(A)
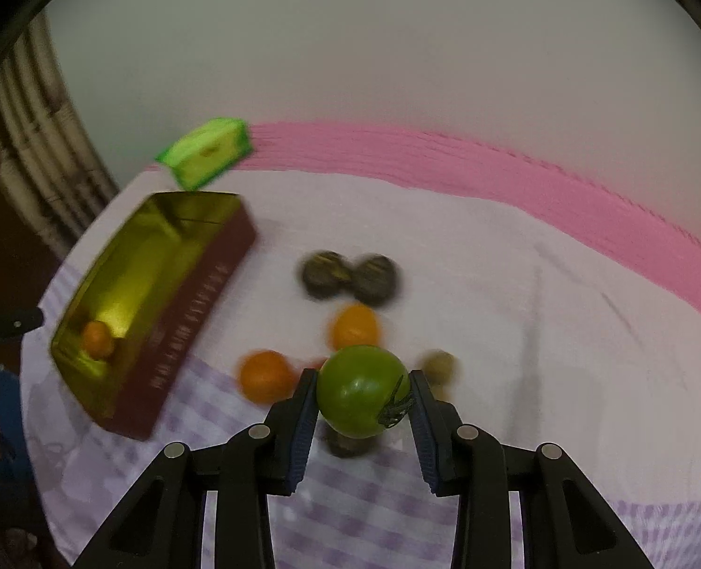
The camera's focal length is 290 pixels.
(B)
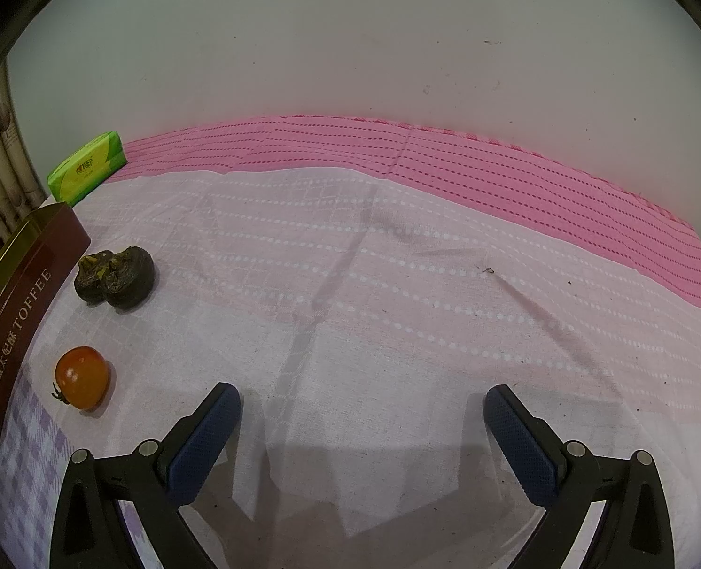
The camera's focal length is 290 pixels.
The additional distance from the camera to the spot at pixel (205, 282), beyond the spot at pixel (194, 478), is 3.4 inches.
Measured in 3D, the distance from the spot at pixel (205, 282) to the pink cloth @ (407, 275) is 4.5 inches.
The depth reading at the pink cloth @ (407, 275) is 5.7 inches.
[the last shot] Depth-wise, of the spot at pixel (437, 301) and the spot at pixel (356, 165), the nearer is the spot at pixel (437, 301).
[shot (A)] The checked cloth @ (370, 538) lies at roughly 4.7 inches from the camera.
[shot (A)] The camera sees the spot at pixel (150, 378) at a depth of 6.5 inches.
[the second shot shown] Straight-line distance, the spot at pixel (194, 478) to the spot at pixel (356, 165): 9.1 inches.
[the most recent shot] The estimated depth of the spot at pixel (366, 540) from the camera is 2.8 inches.
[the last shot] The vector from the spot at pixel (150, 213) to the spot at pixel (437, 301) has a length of 9.6 inches.
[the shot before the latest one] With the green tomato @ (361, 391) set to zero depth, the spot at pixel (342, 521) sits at 1.5 inches.
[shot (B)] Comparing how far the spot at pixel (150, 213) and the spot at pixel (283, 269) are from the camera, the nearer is the spot at pixel (283, 269).
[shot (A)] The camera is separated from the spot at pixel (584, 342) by 6.6 inches.
